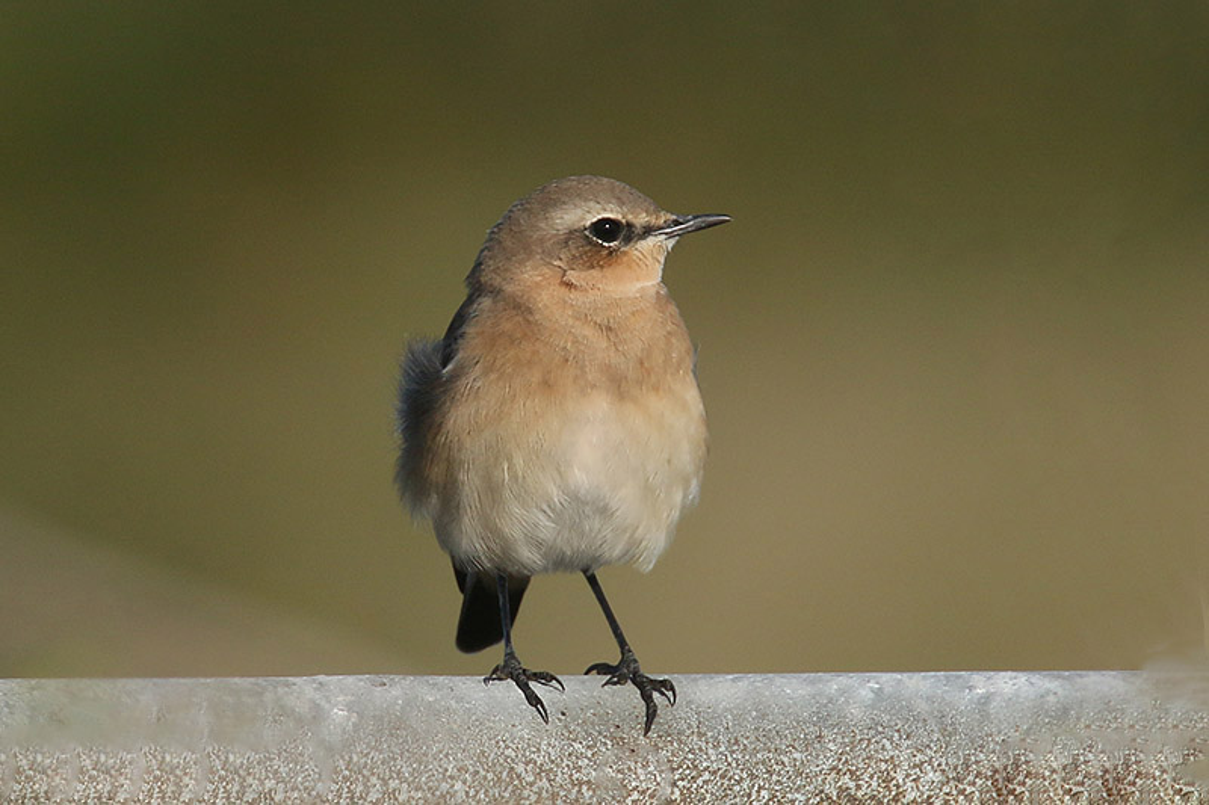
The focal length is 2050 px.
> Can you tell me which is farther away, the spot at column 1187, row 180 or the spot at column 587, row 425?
spot at column 1187, row 180
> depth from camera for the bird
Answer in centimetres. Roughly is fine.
44
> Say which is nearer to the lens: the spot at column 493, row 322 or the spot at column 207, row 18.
spot at column 493, row 322
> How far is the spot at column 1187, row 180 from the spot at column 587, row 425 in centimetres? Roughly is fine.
29
